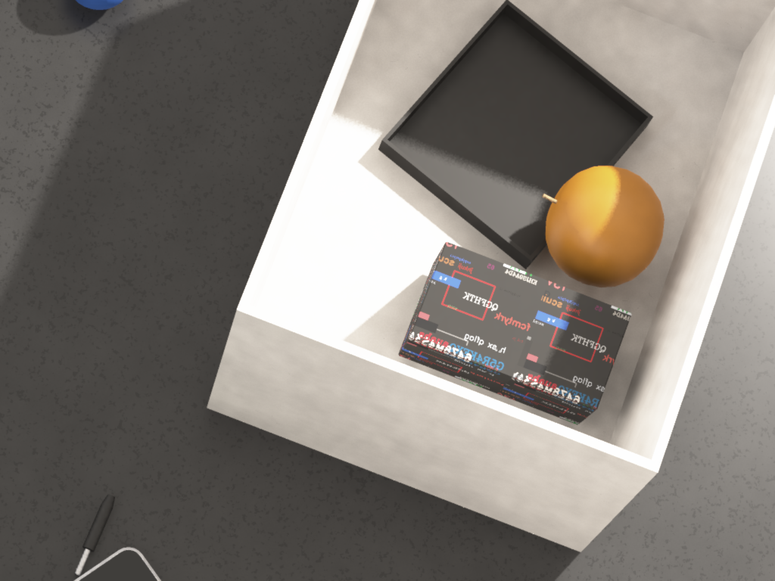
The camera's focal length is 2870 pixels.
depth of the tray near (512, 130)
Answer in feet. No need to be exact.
~6 feet.
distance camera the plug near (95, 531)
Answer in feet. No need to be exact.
~6 feet.
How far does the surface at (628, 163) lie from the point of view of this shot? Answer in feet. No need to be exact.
~6 feet.
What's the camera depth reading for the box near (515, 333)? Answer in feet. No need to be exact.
~6 feet.
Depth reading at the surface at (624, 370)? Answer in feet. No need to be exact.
~6 feet.
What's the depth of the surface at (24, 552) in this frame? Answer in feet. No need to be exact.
~6 feet.
